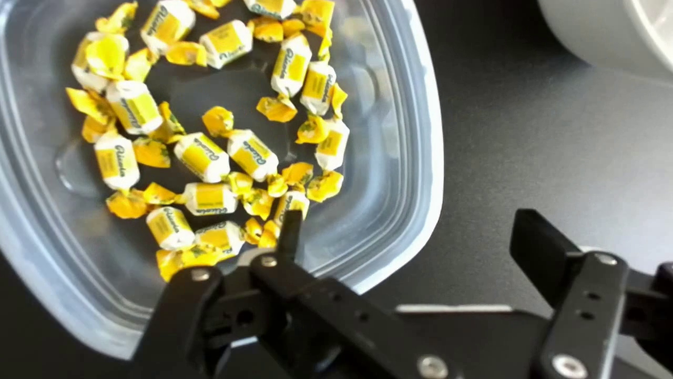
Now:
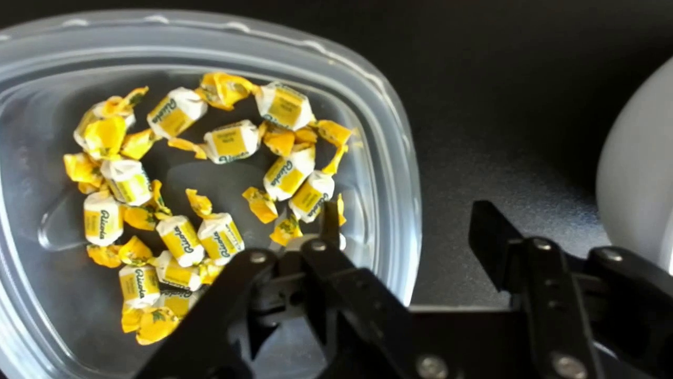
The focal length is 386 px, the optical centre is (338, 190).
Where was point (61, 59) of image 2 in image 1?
out of view
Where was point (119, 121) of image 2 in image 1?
[116, 39]
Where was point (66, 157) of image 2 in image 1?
[68, 91]
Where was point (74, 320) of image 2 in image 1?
[113, 269]
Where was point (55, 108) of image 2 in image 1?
[50, 40]
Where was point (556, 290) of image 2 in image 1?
on the gripper
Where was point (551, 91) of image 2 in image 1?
out of view
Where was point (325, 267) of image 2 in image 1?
on the gripper
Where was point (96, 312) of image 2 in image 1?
[132, 266]
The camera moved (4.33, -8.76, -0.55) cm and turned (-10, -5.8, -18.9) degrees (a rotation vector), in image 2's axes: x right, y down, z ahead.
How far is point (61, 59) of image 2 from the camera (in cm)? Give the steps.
Same point in image 1: out of view, so can't triangulate
Estimated depth ≈ 12.0 cm
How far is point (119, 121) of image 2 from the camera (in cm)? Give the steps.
Same point in image 1: (116, 39)
Lens distortion: small
Corrected for the turn = (116, 39) rotated by (10, 5.8, 18.9) degrees = (219, -99)
Disparity in y = -99 - 121 = -220 px
Pixels from centre = -99 - 190 = -289 px
Depth = (focal length · move down - pixels from centre · move ahead) / disparity = (386 · (-8.76) - (-289) · (-0.55)) / (-220) = (-3381.36 - 158.95) / (-220) = -3540.31 / (-220) = 16.1 cm
